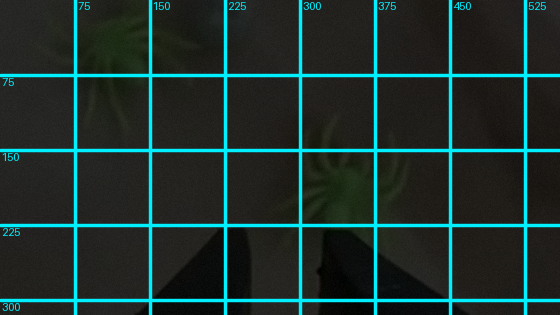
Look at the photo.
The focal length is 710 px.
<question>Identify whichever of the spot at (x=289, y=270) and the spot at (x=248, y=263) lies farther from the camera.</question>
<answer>spot at (x=289, y=270)</answer>
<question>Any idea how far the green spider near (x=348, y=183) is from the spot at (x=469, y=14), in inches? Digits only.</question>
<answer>1.8</answer>
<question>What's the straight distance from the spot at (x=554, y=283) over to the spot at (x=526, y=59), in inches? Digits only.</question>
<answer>2.0</answer>
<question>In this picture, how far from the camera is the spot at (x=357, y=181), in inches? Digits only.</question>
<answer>6.2</answer>
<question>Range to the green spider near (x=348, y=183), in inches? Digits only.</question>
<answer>6.2</answer>
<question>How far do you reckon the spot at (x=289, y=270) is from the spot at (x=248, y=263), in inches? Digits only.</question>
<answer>2.6</answer>
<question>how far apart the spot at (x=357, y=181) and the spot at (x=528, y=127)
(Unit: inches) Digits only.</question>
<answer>1.6</answer>
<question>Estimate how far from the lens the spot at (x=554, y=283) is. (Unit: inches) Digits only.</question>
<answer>6.4</answer>
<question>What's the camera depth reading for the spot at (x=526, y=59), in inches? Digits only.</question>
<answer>6.4</answer>
